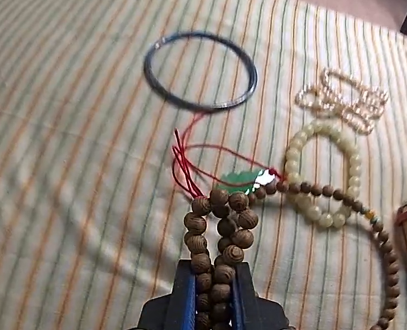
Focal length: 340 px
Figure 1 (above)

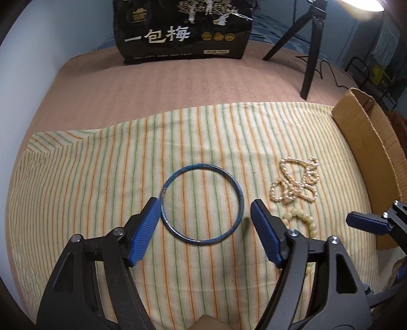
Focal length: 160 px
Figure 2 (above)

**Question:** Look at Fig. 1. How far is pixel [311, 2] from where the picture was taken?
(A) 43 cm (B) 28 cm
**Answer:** B

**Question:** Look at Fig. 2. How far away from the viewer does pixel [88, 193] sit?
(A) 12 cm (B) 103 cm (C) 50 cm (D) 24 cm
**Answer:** A

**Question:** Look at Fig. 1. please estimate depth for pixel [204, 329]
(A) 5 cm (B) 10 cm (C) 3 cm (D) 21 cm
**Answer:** B

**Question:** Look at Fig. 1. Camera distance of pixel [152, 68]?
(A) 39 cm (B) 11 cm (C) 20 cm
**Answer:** C

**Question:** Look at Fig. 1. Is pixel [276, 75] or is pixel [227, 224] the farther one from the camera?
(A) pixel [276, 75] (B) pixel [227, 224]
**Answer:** A

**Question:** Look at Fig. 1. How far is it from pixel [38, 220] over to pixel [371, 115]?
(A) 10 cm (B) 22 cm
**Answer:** B

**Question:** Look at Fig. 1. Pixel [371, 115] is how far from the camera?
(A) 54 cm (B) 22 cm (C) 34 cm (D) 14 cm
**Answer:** B

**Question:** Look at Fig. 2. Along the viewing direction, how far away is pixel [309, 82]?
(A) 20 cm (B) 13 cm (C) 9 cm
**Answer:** A

